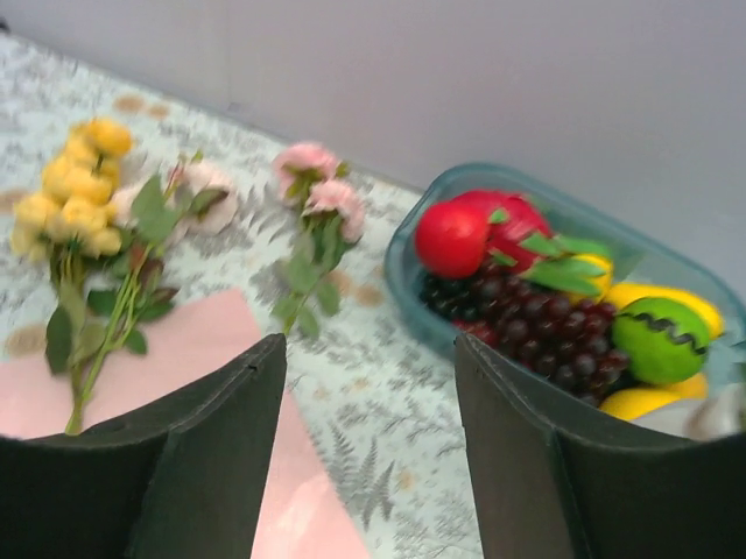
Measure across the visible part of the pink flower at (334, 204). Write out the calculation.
Actual size ~ 6.6 cm
Edge pixels: (311, 190), (363, 222)
Size in the image = sqrt((363 - 311)**2 + (222 - 190)**2) = 61 px
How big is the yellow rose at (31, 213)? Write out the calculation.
Actual size ~ 3.4 cm
Edge pixels: (21, 224), (48, 197)
Size in the image = sqrt((48 - 21)**2 + (224 - 197)**2) = 38 px
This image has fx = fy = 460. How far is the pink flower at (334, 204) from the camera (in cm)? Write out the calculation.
Depth = focal length * actual size / size in the image = 460 * 6.6 / 61 = 49.8 cm
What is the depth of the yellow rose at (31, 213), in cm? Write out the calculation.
Depth = focal length * actual size / size in the image = 460 * 3.4 / 38 = 41.2 cm
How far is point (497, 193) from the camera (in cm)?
50.5
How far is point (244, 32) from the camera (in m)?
0.541
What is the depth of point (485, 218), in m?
0.454
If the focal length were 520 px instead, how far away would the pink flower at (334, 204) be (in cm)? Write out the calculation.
Depth = focal length * actual size / size in the image = 520 * 6.6 / 61 = 56.3 cm
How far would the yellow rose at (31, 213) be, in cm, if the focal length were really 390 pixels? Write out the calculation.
Depth = focal length * actual size / size in the image = 390 * 3.4 / 38 = 34.9 cm
